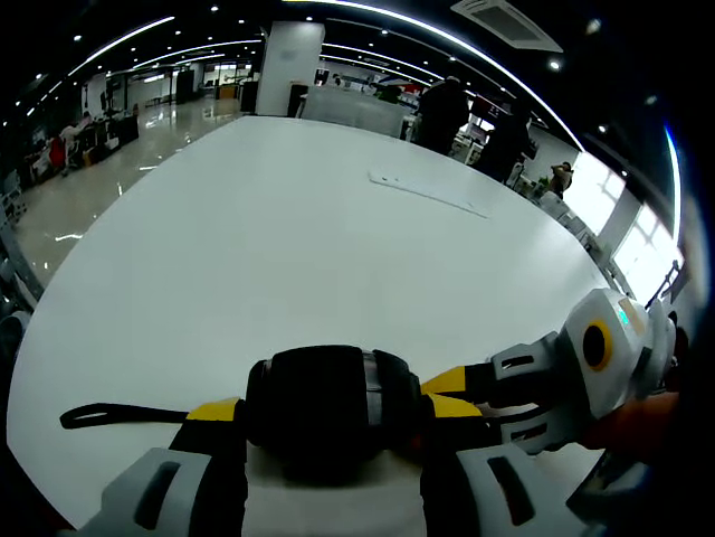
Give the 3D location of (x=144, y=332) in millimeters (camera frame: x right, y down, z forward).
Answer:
(-165, 41, 139)

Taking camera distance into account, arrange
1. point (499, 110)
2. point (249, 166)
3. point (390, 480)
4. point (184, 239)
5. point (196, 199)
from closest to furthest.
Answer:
point (390, 480) < point (184, 239) < point (196, 199) < point (249, 166) < point (499, 110)

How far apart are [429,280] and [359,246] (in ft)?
0.298

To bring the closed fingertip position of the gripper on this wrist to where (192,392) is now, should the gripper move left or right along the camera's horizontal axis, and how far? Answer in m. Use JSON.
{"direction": "left", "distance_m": 0.110}

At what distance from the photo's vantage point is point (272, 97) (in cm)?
406.3

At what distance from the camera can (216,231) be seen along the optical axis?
23.6 centimetres

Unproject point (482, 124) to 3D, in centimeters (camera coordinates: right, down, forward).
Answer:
(217.4, -251.9, 271.4)

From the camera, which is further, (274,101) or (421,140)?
(274,101)

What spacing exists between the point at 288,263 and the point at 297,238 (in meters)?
0.041

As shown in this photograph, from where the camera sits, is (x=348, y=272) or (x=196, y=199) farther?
(x=196, y=199)

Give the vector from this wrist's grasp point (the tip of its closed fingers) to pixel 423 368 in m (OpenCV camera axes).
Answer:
(0.062, 0.014, 0.068)

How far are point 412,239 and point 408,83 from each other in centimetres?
661.6

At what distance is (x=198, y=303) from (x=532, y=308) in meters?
0.433

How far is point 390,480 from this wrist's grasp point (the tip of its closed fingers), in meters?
0.079

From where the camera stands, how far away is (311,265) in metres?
0.234

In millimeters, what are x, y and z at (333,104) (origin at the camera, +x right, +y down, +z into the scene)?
(-56, -779, 830)

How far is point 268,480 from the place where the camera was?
0.337ft

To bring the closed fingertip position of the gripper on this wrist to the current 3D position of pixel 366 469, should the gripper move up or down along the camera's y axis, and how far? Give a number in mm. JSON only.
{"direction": "down", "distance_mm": 65}

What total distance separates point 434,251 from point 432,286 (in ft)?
0.240

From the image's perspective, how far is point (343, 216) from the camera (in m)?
0.310

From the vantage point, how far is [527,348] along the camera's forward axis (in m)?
0.135

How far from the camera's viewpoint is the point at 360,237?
0.285 metres

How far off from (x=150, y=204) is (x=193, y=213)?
9.3 cm

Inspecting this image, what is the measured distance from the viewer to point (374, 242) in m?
0.287

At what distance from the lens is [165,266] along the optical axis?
7.34 inches

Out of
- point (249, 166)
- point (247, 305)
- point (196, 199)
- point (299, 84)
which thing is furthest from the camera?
point (299, 84)

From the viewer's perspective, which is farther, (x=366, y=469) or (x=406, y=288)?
(x=406, y=288)
